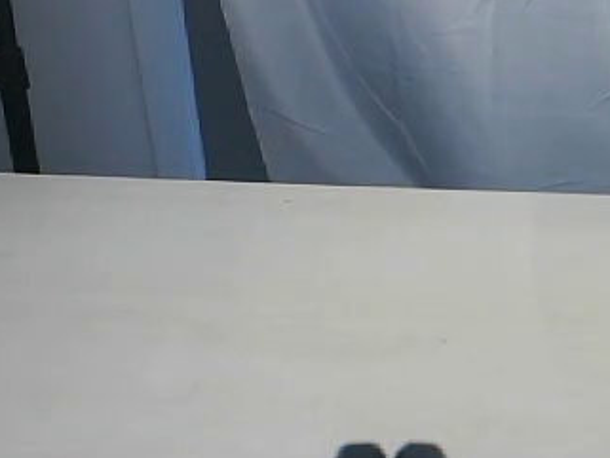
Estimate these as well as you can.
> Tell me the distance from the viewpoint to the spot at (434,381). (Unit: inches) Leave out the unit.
18.7
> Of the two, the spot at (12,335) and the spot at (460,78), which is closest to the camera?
spot at (12,335)
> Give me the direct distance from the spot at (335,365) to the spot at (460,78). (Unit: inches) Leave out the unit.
17.1
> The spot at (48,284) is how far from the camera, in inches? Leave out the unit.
23.6
